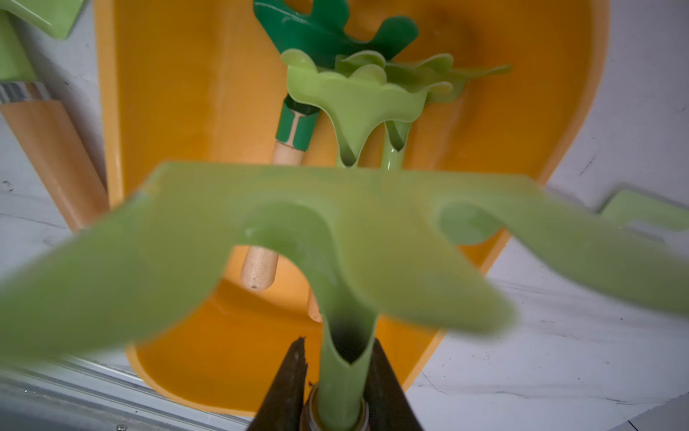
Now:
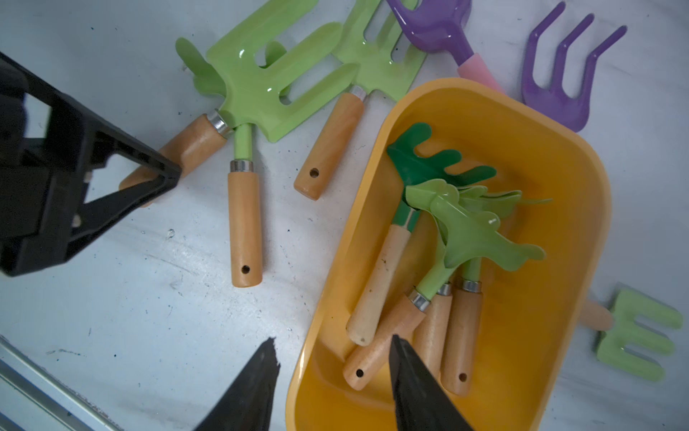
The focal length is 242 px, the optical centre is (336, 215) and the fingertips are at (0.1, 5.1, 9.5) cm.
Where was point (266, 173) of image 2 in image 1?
[72, 90]
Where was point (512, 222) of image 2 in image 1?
[463, 103]
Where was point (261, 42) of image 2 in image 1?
out of view
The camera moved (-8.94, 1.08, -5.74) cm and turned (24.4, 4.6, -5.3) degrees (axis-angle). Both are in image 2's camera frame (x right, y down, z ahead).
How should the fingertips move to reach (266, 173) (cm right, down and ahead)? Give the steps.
In image 1: (72, 90)
Lens distortion: small
Without the rotation = (72, 90) rotated by (-24.4, -4.6, 5.3) degrees = (75, 175)
Parallax in x = 75 - 266 = -191 px
Pixels from centre = 75 - 336 = -261 px
Depth = (focal length · move right - pixels from centre · move ahead) / parallax = (242 · (-8.94) - (-261) · (-5.74)) / (-191) = (-2163.48 - 1498.14) / (-191) = -3661.62 / (-191) = 19.2 cm
Right of the camera ≈ -5.6 cm
Down from the camera ≈ -3.1 cm
Offset = (right, down, depth) - fingertips = (-5.6, -3.1, 19.2) - (0.1, 5.1, 9.5) = (-5.7, -8.2, 9.7) cm
Between the fingers? no
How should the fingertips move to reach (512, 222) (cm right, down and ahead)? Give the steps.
In image 1: (463, 103)
Lens distortion: small
Without the rotation = (463, 103) rotated by (-24.4, -4.6, 5.3) degrees = (434, 225)
Parallax in x = 434 - 512 = -78 px
Pixels from centre = 434 - 336 = 98 px
Depth = (focal length · move right - pixels from centre · move ahead) / parallax = (242 · (-8.94) - 98 · (-5.74)) / (-78) = (-2163.48 - (-562.52)) / (-78) = -1600.96 / (-78) = 20.5 cm
Right of the camera = (x - centre x) · depth / focal length = (512 - 336) · 20.5 / 242 = 14.9 cm
Down from the camera = (y - centre y) · depth / focal length = (222 - 215) · 20.5 / 242 = 0.6 cm
Offset = (right, down, depth) - fingertips = (14.9, 0.6, 20.5) - (0.1, 5.1, 9.5) = (14.8, -4.5, 11.0) cm
Between the fingers? no
